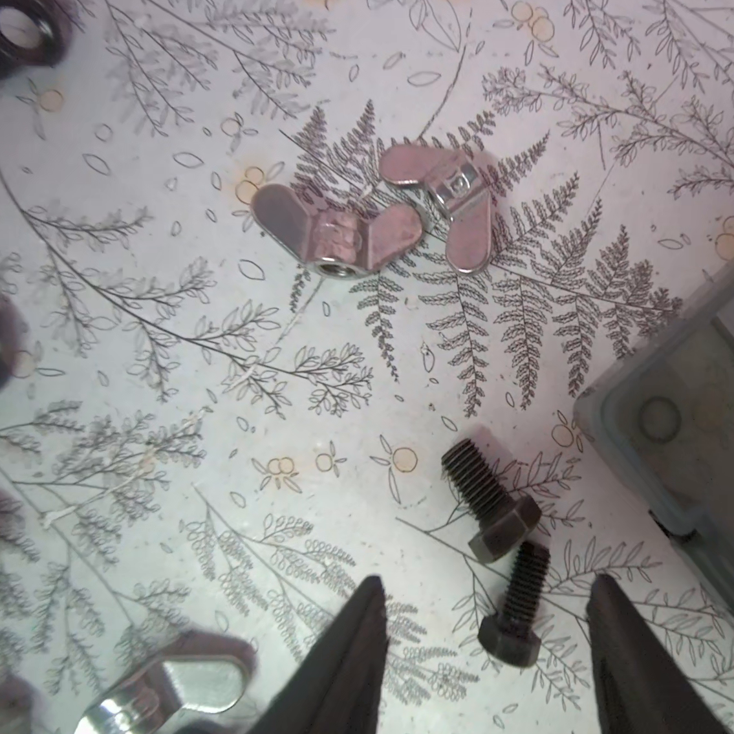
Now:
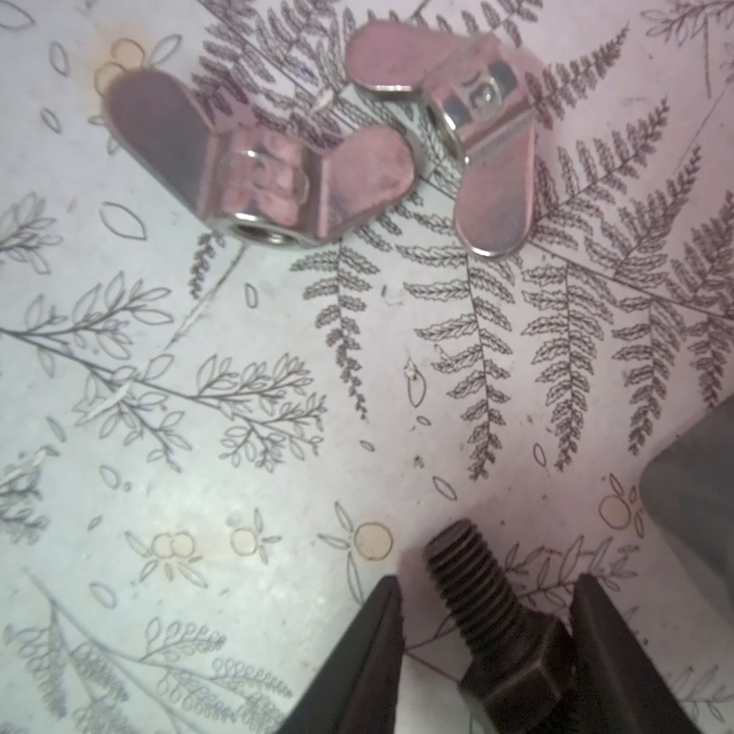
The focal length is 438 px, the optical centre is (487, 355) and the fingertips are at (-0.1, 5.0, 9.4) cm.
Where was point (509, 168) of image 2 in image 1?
[477, 222]
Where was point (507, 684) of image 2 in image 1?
[495, 524]
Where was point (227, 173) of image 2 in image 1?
[318, 236]
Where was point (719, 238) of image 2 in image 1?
[618, 255]
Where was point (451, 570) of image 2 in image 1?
[456, 465]
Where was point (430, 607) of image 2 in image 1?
[443, 502]
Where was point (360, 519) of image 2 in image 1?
[396, 445]
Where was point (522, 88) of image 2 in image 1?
[483, 175]
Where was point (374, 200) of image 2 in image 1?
[398, 246]
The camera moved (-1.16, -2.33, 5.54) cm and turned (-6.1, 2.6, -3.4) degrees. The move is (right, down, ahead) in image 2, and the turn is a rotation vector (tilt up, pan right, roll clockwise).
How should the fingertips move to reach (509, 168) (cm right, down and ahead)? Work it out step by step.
In image 1: (477, 222)
Lens distortion: small
Corrected for the turn = (477, 222) rotated by (6.1, -2.6, 3.4) degrees = (466, 168)
Shift in x = 466 - 509 = -43 px
Pixels from centre = 466 - 487 = -21 px
Depth = (focal length * move right - pixels from centre * move ahead) / shift = (438 * (-1.16) - (-21) * 5.54) / (-43) = (-508.08 - (-116.34)) / (-43) = -391.74 / (-43) = 9.1 cm
Right of the camera ≈ 0.4 cm
Down from the camera ≈ -3.6 cm
From the fingertips = (right, down, depth) - fingertips = (0.4, -3.6, 9.1) - (-0.1, 5.0, 9.4) = (0.5, -8.6, -0.3) cm
Between the fingers? no
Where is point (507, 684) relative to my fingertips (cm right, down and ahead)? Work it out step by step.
In image 1: (495, 524)
Lens distortion: small
Corrected for the turn = (495, 524) rotated by (6.1, -2.6, 3.4) degrees = (467, 472)
Shift in y = 472 - 684 = -212 px
Pixels from centre = 472 - 355 = 117 px
Depth = (focal length * move down - pixels from centre * move ahead) / shift = (438 * (-2.33) - 117 * 5.54) / (-212) = (-1020.54 - 648.18) / (-212) = -1668.72 / (-212) = 7.9 cm
Right of the camera ≈ 0.4 cm
Down from the camera ≈ 5.6 cm
From the fingertips = (right, down, depth) - fingertips = (0.4, 5.6, 7.9) - (-0.1, 5.0, 9.4) = (0.5, 0.6, -1.5) cm
Between the fingers? yes
